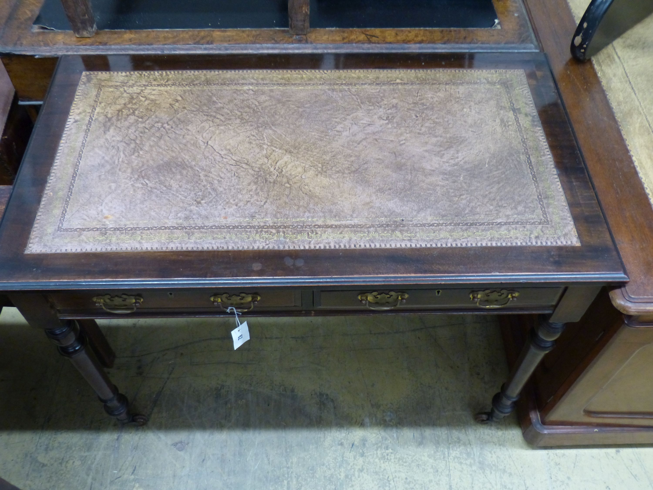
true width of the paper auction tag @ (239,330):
0.03 m
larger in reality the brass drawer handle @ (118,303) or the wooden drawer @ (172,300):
the wooden drawer
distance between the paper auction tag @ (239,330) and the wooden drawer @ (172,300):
0.13 m
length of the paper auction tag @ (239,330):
0.07 m
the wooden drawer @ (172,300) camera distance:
1.57 m
